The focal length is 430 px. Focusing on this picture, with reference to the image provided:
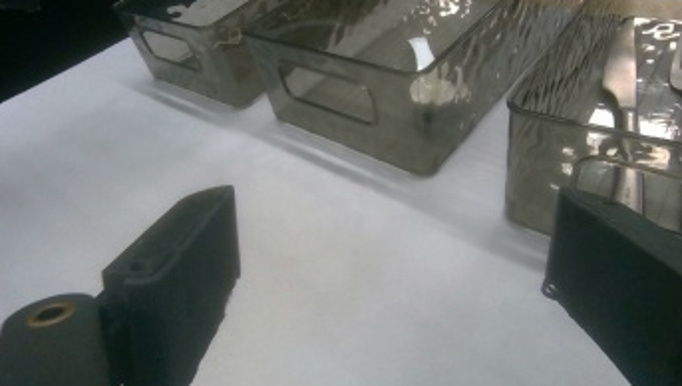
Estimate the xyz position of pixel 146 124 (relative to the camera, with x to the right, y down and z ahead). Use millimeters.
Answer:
(-174, -61, 389)

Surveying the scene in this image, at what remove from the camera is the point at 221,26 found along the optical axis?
326 mm

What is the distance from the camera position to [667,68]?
0.299m

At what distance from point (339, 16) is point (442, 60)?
17.4cm

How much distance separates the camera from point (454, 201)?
0.256m

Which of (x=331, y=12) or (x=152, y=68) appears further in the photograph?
(x=152, y=68)

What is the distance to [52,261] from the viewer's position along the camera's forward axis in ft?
0.947

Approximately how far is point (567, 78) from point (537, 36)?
0.084m

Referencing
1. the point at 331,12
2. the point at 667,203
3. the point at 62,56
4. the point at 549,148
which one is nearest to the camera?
the point at 549,148

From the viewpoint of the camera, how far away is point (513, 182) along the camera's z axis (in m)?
0.214

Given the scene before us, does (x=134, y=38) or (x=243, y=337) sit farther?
(x=134, y=38)

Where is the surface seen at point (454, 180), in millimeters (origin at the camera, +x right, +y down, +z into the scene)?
(71, -8, 268)

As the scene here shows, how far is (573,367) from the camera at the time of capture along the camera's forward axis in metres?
0.180

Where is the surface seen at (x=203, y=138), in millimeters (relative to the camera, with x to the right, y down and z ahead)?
(-112, -45, 355)

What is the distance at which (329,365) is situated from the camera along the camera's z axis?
203 mm

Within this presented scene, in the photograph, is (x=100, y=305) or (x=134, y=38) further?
(x=134, y=38)

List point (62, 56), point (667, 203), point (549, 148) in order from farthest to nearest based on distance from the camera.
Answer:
point (62, 56) → point (667, 203) → point (549, 148)

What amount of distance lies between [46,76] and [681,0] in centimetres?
74.5

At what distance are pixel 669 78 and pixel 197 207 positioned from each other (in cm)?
34.1

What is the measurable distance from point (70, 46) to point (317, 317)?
62.2 centimetres

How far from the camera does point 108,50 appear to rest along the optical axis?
1.718ft

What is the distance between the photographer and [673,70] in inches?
11.61

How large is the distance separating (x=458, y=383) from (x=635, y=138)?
0.399ft
